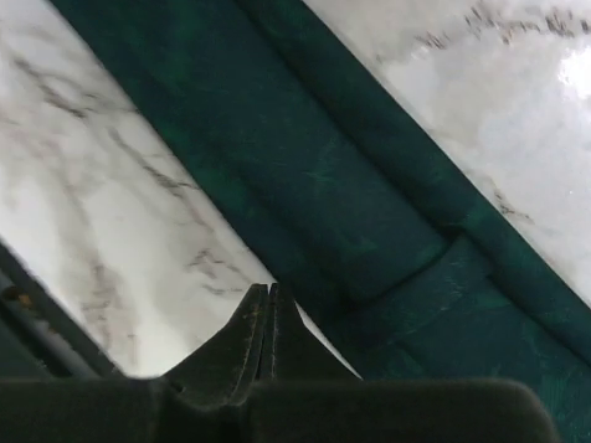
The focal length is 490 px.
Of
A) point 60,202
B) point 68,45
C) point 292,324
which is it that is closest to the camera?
point 292,324

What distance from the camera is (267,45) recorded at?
13.6 cm

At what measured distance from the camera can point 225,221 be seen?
0.526 feet

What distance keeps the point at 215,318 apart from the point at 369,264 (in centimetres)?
6.5

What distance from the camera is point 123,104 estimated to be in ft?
0.514

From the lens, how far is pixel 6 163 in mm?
180

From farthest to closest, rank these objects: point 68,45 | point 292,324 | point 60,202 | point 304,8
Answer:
1. point 60,202
2. point 68,45
3. point 304,8
4. point 292,324

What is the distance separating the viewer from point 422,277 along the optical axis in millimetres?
137

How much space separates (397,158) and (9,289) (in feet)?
0.563

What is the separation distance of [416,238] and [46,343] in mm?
167

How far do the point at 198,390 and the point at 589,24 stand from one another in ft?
0.382

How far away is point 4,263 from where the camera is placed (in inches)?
7.83

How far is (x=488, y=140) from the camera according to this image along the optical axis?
0.421ft

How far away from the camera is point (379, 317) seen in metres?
0.144

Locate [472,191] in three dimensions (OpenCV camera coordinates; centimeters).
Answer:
(4.8, -0.8, 13.2)

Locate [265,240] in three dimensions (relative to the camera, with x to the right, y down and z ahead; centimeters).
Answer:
(-1.0, 0.6, 15.5)

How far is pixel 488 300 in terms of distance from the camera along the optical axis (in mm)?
139

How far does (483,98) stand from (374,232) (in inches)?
1.78

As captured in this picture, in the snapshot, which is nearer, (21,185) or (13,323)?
(21,185)

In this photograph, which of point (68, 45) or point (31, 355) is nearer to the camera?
point (68, 45)

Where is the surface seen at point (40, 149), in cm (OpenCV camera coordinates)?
(-9.1, -2.6, 17.3)

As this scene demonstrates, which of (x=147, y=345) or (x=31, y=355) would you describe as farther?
(x=31, y=355)

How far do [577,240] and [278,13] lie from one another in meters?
0.101
